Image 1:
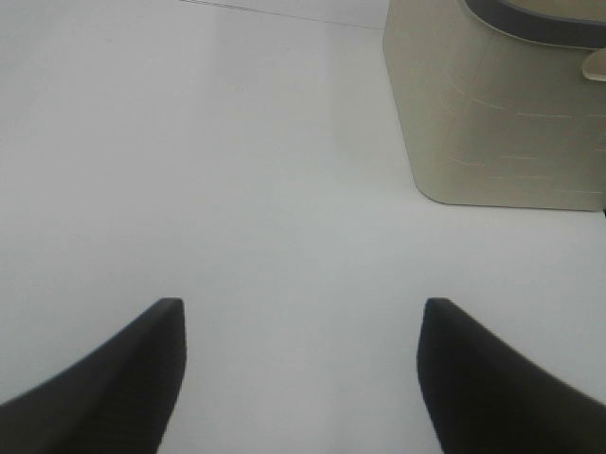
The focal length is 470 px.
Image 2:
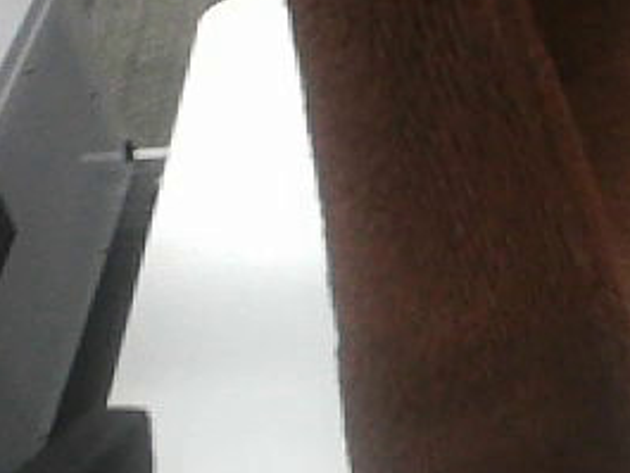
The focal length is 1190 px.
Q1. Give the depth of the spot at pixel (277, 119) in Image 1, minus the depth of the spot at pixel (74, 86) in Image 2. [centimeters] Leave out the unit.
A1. -57.0

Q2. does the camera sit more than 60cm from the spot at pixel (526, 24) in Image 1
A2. No

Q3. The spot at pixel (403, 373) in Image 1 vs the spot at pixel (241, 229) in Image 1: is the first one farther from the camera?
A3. No

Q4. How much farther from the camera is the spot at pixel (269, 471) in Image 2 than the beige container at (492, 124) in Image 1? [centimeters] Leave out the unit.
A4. 6.5

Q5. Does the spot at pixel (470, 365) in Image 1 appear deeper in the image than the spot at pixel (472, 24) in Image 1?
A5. No

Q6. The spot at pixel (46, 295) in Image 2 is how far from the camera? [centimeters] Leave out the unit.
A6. 109.5

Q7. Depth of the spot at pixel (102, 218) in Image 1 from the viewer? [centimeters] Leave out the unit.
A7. 44.0

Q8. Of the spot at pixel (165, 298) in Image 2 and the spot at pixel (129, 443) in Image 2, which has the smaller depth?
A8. spot at pixel (129, 443) in Image 2

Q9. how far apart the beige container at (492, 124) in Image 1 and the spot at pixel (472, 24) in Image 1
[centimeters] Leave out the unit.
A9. 8.8

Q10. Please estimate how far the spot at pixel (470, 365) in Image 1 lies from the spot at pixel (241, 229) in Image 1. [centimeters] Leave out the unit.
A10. 36.8

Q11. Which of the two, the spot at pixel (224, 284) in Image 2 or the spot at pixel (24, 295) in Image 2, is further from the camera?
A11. spot at pixel (24, 295) in Image 2

